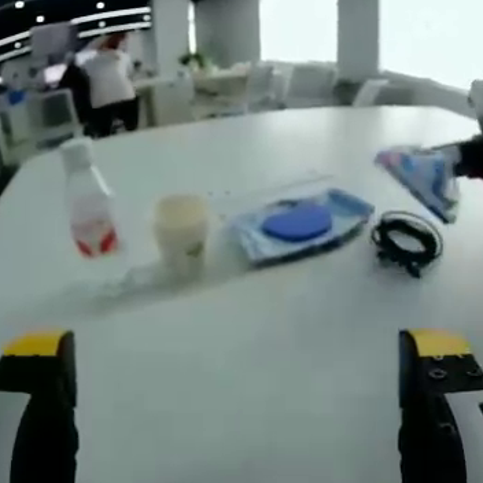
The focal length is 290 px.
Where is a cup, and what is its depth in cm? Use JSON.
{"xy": [183, 214], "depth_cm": 31.5}
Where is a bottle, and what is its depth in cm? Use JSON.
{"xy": [93, 235], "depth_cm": 26.2}
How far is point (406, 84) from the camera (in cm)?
215.3
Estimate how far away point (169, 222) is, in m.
0.302
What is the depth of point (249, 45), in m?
4.354
